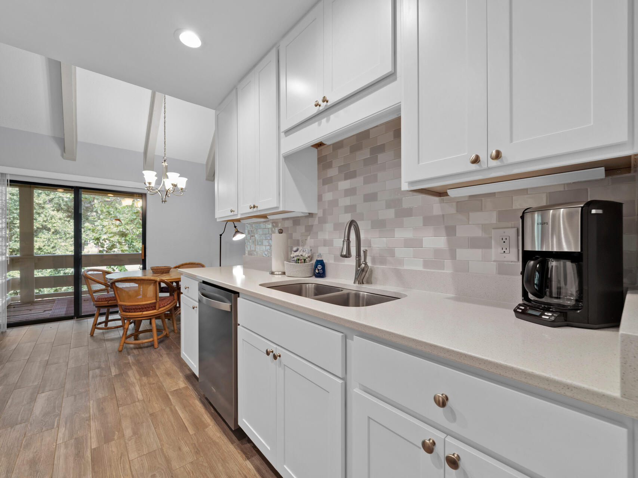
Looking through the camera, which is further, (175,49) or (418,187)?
(175,49)

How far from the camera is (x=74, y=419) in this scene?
73.7 inches

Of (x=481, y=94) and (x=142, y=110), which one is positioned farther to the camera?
(x=142, y=110)

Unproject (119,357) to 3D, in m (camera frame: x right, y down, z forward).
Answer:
(-2.01, 1.20, 2.85)

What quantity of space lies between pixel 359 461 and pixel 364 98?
140 cm

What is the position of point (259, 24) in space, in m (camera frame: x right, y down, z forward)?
(-0.34, -1.25, 1.65)

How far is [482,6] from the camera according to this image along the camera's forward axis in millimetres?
884

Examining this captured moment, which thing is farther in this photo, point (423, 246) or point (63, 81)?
point (63, 81)

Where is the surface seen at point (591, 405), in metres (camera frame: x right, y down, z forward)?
(0.49, 0.30, 0.51)

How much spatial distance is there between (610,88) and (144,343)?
157 inches

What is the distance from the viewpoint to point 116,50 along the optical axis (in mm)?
1852

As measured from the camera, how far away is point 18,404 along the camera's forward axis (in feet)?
6.66

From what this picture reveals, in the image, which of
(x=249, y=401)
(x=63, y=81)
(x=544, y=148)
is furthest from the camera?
(x=63, y=81)

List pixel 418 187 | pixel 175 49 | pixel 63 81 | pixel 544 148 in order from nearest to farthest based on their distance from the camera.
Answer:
1. pixel 544 148
2. pixel 418 187
3. pixel 175 49
4. pixel 63 81

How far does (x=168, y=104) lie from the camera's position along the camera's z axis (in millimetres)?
4281

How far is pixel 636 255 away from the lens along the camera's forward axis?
0.89 meters

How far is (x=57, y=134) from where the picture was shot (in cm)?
416

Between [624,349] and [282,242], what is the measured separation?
1.93 m

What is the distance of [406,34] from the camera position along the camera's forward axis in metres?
1.08

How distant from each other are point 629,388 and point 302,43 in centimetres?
185

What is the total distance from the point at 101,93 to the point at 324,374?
4.89 meters

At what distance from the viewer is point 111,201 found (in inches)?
185

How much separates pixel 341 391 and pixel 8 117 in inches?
216
